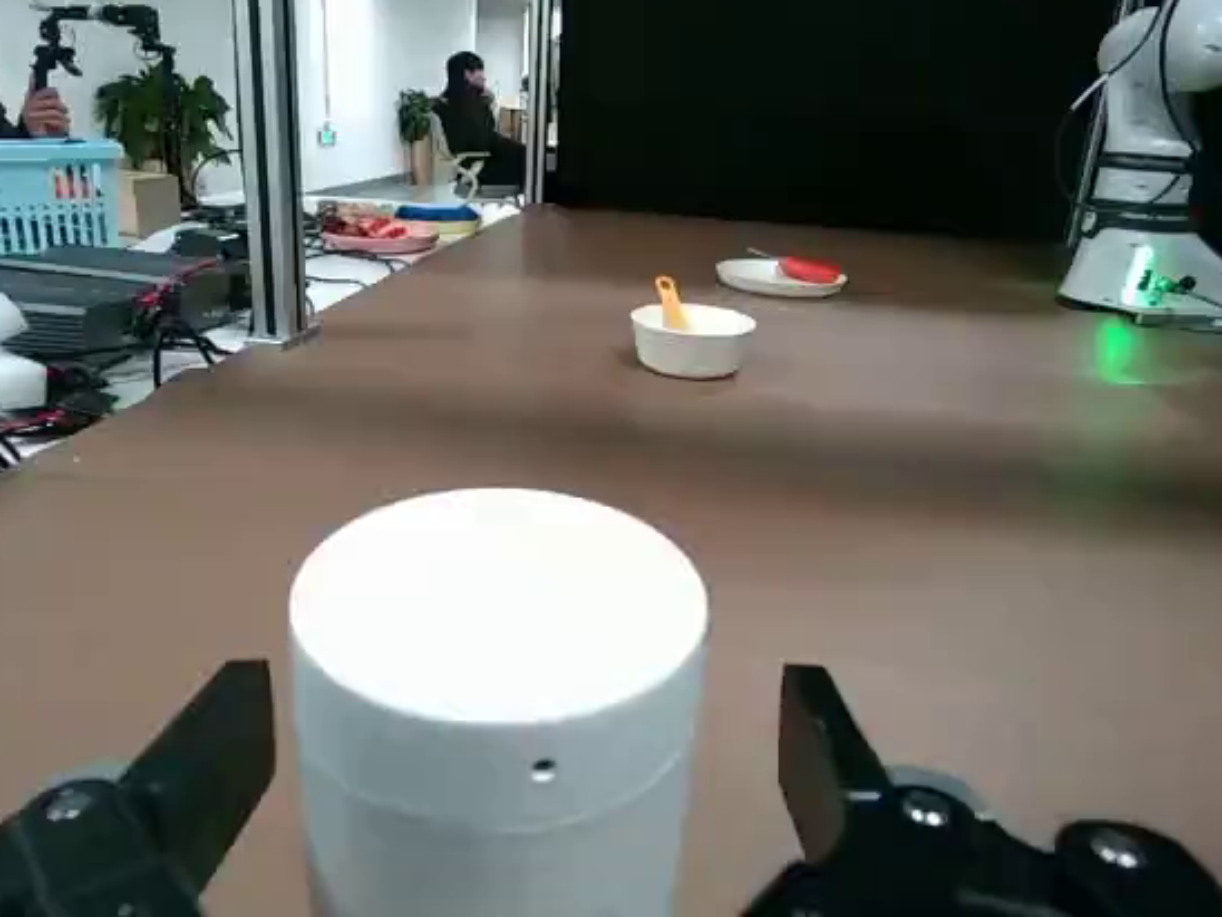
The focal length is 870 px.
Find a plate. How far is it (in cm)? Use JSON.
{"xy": [748, 275], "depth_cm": 120.0}
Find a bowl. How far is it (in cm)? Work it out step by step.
Location: (699, 353)
Edge pixels: (636, 341), (745, 341)
Apparent size = 745 - 636 = 109 px
Actual size: about 10.1 cm
Distance = focal length * actual size / apparent size = 870 * 10.1 / 109 = 80.6 cm
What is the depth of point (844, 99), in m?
1.773
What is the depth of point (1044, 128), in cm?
173.1
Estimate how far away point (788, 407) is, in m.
0.738
